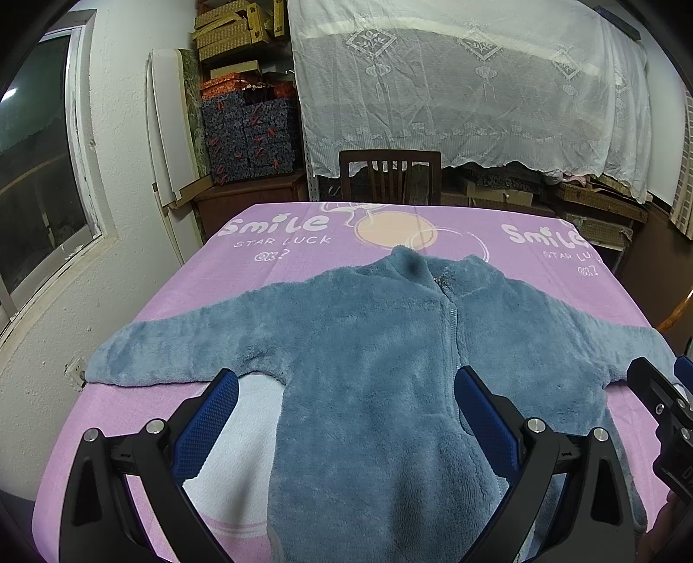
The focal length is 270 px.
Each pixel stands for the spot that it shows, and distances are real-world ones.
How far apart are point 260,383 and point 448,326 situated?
8.04 inches

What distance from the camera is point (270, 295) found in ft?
1.049

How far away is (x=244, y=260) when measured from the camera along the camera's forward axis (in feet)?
1.437

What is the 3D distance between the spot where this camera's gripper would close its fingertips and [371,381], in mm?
106

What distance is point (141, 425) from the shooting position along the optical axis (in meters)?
0.191

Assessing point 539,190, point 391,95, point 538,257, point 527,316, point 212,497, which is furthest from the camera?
point 539,190

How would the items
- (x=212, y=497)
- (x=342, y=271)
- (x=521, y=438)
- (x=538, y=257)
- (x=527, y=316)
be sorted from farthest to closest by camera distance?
(x=538, y=257) → (x=342, y=271) → (x=527, y=316) → (x=212, y=497) → (x=521, y=438)

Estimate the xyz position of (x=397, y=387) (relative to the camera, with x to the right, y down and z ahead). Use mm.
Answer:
(43, 80, 218)

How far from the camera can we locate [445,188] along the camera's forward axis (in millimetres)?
1144

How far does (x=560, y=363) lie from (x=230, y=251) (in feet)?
1.770

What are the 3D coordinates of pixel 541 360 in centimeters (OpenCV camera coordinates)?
(20.3, 6.8, 21.9)

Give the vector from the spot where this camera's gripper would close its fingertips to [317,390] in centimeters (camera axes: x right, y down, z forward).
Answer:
(-2.6, 4.8, 8.9)

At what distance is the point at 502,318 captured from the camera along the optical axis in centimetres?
27.0

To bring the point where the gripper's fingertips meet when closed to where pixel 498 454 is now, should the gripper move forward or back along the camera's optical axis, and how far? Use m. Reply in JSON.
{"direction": "back", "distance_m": 0.068}

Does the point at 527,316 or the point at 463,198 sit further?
the point at 463,198

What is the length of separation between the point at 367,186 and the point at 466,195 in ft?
1.572

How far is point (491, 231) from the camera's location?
486 millimetres

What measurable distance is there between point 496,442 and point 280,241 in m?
0.477

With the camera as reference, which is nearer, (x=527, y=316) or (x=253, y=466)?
(x=253, y=466)

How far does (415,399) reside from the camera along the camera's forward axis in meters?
0.205

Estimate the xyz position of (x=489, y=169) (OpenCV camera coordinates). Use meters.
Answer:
(0.623, -0.547, 0.957)

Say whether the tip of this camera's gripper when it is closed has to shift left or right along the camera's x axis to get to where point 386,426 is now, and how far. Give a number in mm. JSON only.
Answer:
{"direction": "right", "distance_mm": 31}

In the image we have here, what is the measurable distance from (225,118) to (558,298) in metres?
1.535

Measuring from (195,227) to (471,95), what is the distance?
1501 millimetres

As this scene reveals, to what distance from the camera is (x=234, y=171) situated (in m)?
1.244

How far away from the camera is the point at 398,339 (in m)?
0.263

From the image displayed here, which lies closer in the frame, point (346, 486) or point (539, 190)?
point (346, 486)
